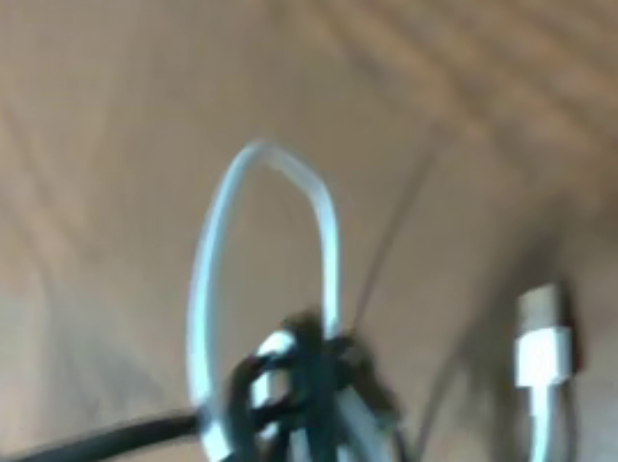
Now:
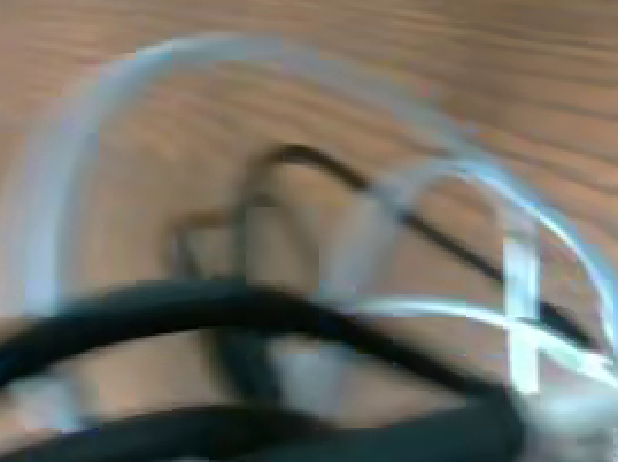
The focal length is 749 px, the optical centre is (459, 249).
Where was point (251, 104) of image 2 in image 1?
out of view
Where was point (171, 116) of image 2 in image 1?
out of view
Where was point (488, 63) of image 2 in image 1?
out of view
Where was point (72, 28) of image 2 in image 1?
out of view
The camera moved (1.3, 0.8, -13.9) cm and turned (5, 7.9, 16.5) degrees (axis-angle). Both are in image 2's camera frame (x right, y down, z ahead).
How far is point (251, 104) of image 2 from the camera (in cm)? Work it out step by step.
Same point in image 1: out of view, so can't triangulate
Depth by eye ~ 42.7 cm
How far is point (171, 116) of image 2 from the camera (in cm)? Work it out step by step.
Same point in image 1: out of view, so can't triangulate
Depth by eye ~ 47.7 cm
